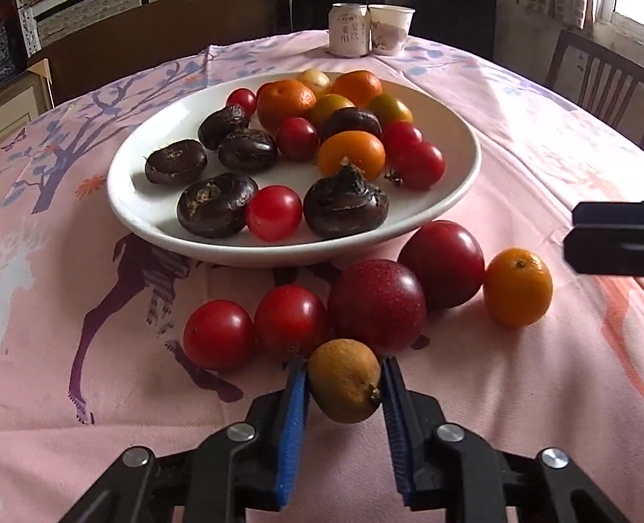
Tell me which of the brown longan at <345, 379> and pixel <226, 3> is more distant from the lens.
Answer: pixel <226, 3>
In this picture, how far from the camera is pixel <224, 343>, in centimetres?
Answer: approximately 12.8 centimetres
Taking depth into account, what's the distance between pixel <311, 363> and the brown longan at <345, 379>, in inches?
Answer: approximately 0.6 inches
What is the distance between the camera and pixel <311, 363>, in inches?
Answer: approximately 4.5 inches
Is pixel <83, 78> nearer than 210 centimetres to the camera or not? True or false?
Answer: true
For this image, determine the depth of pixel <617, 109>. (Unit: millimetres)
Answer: approximately 592 millimetres
